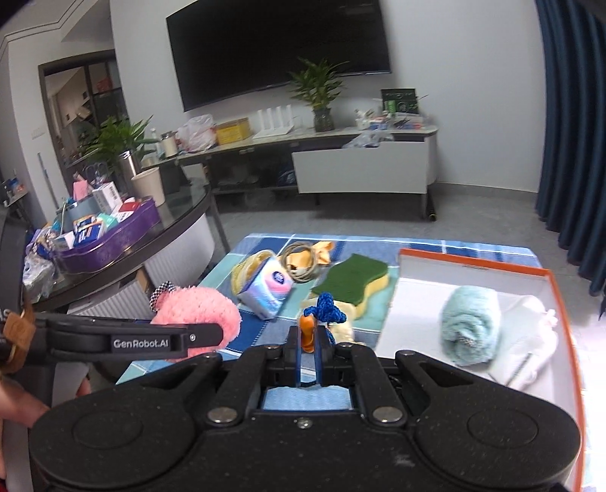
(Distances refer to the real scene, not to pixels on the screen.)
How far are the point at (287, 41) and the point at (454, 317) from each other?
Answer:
Around 161.5 cm
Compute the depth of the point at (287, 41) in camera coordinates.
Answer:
Around 119.1 cm
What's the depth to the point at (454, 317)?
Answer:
Around 24.5 cm
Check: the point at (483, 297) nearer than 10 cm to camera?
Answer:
No
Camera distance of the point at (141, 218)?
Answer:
Around 55.4 cm
